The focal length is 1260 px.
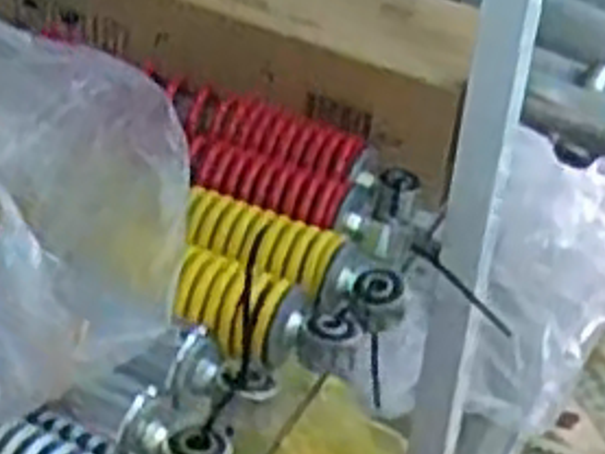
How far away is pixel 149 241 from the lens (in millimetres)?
582

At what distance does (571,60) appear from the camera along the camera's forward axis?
0.773m

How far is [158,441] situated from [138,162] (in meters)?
0.133

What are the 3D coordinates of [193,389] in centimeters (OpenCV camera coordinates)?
(-4.9, 7.2, 55.7)

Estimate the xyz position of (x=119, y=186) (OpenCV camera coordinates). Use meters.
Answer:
(-0.086, -0.019, 0.584)

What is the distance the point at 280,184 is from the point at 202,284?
3.73 inches

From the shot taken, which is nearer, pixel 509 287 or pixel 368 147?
pixel 368 147

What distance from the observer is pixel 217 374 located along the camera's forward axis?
1.826ft

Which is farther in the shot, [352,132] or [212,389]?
[352,132]

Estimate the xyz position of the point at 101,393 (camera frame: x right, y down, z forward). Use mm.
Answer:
(-85, 71, 531)

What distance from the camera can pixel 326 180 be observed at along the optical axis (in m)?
0.665

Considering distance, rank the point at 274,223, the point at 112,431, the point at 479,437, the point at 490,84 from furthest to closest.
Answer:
the point at 479,437 → the point at 490,84 → the point at 274,223 → the point at 112,431

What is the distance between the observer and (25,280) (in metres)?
0.404

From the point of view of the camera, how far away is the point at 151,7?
2.350 feet

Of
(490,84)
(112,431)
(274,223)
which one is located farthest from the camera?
(490,84)

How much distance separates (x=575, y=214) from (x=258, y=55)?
43.1 centimetres

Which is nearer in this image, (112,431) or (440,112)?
(112,431)

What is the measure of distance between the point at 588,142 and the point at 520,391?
40.0 cm

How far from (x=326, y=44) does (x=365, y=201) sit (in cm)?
8.8

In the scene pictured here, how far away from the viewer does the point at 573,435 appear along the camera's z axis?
3.944 feet

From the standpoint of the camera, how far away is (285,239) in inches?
24.62

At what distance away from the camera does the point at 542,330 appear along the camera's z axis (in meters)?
1.136

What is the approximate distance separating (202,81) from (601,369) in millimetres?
683
